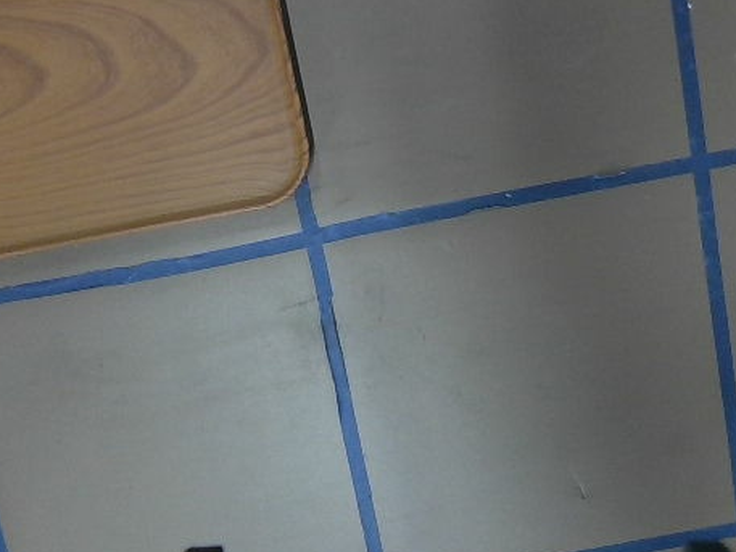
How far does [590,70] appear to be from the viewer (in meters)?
0.445

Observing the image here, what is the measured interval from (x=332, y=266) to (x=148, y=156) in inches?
5.07

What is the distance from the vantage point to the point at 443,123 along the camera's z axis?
0.451 m

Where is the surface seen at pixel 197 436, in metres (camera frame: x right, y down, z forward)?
(-0.109, 0.103, 0.480)

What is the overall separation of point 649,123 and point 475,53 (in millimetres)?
113

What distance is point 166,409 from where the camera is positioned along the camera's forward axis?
478 mm

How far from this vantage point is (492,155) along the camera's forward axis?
45.2cm

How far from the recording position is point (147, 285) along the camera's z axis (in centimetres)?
46.9

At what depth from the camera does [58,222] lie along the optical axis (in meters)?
0.464

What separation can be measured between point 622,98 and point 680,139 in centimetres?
4.3

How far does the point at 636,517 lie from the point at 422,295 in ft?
0.664

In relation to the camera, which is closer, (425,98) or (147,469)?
(425,98)

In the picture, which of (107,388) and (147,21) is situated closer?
(147,21)

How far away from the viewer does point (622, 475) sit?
0.473 meters

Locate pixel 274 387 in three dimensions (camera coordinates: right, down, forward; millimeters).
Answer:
(-59, 71, 474)

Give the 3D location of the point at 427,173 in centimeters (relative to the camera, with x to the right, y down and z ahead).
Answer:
(3.6, -6.3, 45.5)

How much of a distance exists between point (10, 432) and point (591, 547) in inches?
15.11

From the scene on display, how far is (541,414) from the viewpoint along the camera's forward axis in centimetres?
47.0

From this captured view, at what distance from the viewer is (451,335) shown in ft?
1.530

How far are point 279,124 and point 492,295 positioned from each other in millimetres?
166
